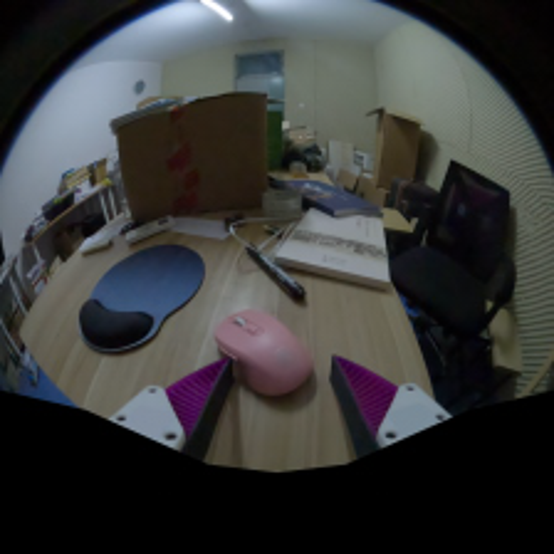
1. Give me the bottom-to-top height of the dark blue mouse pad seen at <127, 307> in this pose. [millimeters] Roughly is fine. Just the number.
25
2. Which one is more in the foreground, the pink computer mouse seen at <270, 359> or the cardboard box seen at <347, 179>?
pink computer mouse
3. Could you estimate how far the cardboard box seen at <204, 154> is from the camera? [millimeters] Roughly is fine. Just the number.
439
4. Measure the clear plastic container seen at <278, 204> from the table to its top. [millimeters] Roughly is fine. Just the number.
49
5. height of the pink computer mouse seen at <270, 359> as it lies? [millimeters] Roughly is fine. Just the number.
40
